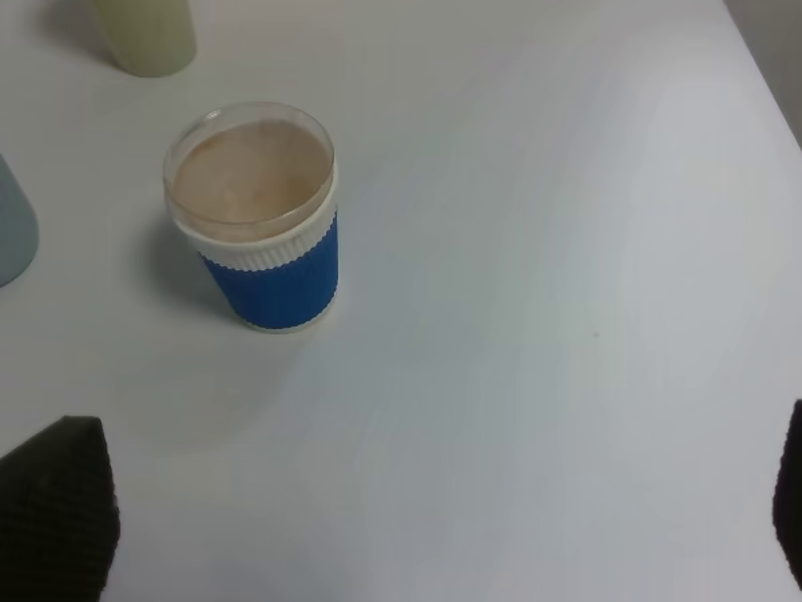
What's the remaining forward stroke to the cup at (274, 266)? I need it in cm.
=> 22.3 cm
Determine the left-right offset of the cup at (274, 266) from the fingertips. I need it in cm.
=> 6.8 cm left
